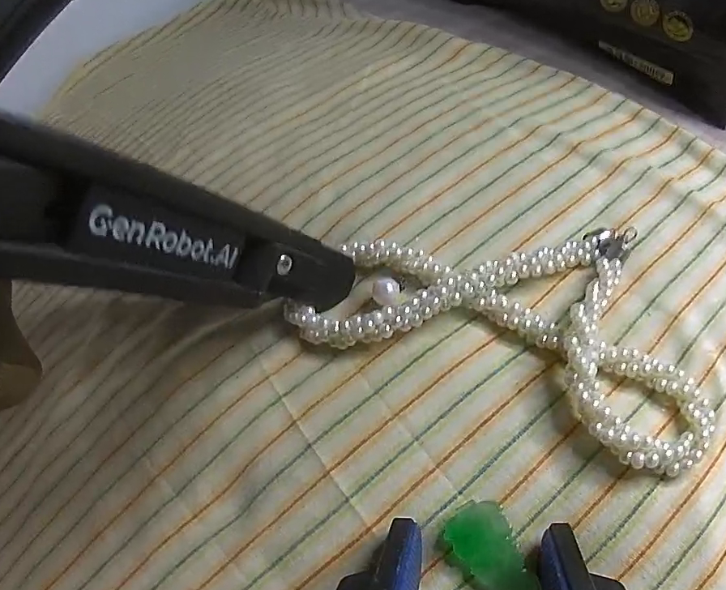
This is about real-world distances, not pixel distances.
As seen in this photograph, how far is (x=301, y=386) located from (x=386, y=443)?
3.2 cm

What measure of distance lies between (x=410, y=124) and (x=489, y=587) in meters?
0.181

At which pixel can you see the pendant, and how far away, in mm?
(493, 556), 106 mm

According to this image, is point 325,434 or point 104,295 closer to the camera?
point 325,434

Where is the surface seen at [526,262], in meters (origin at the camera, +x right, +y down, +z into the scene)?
(0.052, -0.011, 0.155)

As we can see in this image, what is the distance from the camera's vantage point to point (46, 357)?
7.02 inches

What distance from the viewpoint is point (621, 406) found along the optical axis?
12.3 cm

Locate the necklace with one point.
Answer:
(510, 301)

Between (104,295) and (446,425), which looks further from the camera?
(104,295)

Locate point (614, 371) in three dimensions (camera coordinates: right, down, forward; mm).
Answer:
(72, 20, 129)

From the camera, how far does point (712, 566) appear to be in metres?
0.089

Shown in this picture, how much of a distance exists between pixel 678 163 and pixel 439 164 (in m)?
0.101

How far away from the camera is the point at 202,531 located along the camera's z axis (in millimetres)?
126

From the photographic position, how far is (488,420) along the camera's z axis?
0.128m

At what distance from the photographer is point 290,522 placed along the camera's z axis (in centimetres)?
12.3

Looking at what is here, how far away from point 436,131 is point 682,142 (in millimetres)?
110

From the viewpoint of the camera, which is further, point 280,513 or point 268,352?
point 268,352

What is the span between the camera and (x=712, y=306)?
13.5 cm

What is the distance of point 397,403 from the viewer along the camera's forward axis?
0.137 meters
